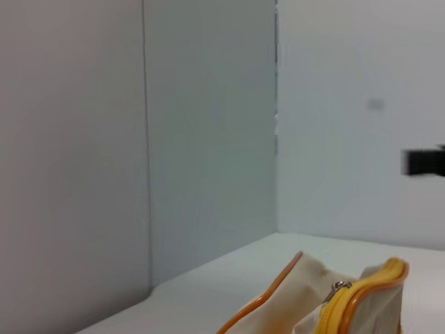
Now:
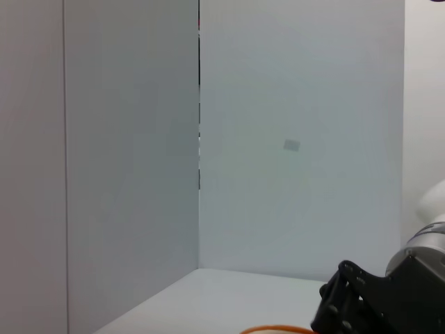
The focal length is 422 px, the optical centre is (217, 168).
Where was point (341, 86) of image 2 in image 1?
[428, 38]
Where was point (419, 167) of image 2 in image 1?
out of view
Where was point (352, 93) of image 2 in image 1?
[441, 45]
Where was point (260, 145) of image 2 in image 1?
[339, 107]
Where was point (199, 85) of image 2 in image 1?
[275, 50]
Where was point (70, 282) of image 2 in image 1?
[153, 229]
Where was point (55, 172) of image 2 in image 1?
[137, 127]
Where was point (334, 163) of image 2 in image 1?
[421, 121]
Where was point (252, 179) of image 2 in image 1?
[330, 142]
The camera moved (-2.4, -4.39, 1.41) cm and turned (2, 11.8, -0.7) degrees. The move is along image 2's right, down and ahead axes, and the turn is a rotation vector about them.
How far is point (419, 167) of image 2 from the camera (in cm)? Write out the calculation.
Match in image 1: out of view, so can't triangulate
Estimated depth: about 125.0 cm
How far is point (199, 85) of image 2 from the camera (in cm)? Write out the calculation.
Match in image 1: (275, 50)
Lens distortion: small
With the camera's turn undone = (275, 50) rotated by (-2, -11.8, 0.7) degrees = (189, 67)
Shift in y = 67 - 85 = -18 px
Pixels from centre = 67 - 168 = -101 px
Depth = (focal length * move down - pixels from centre * move ahead) / shift = (422 * (-4.39) - (-101) * 1.41) / (-18) = (-1852.58 - (-142.41)) / (-18) = -1710.17 / (-18) = 95.0 cm
